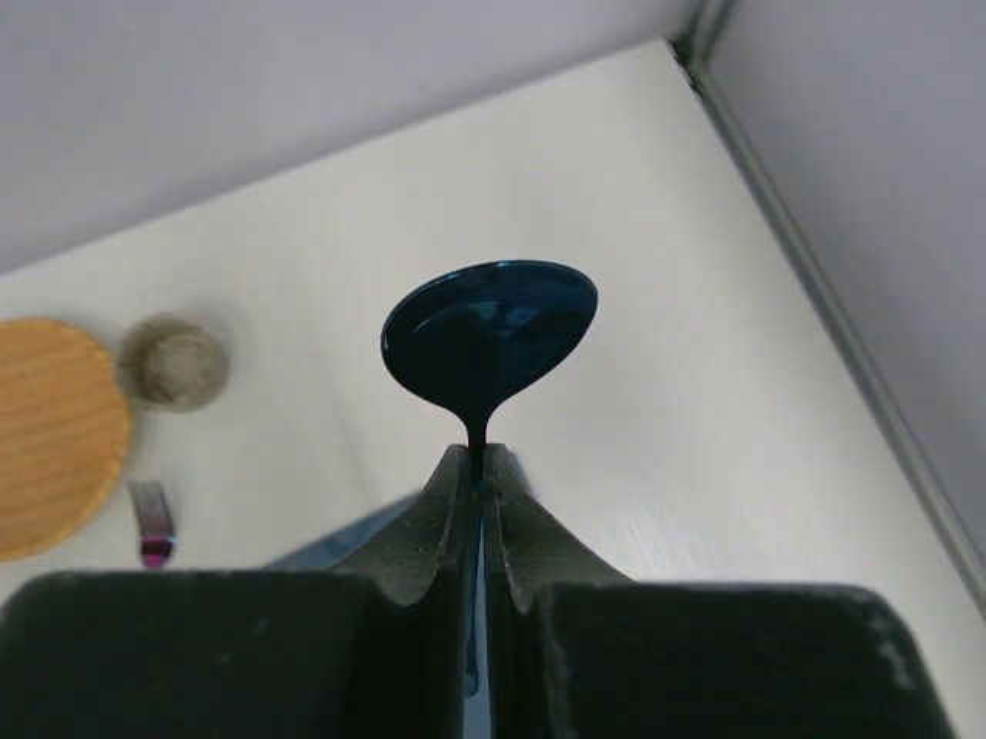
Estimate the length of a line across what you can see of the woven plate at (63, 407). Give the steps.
Actual size: about 16.2 cm
Edge pixels: (65, 325), (65, 538)
Size in pixels = 538 - 325 = 213 px
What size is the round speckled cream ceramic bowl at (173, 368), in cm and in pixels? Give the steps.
Actual size: about 8.5 cm
Edge pixels: (120, 347), (224, 382)
Size in pixels = sqrt((224 - 120)^2 + (382 - 347)^2) = 110 px
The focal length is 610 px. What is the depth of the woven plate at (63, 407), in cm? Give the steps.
Depth = focal length * actual size / size in pixels = 610 * 16.2 / 213 = 46.4 cm
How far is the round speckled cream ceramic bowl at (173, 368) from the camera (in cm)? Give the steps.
Depth = focal length * actual size / size in pixels = 610 * 8.5 / 110 = 47.1 cm
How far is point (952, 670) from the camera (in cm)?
41.7
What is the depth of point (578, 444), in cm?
45.9
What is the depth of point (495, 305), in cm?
12.4
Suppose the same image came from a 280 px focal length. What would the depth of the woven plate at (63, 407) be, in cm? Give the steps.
Depth = focal length * actual size / size in pixels = 280 * 16.2 / 213 = 21.3 cm
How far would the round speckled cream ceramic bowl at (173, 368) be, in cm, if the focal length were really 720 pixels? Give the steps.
Depth = focal length * actual size / size in pixels = 720 * 8.5 / 110 = 55.6 cm
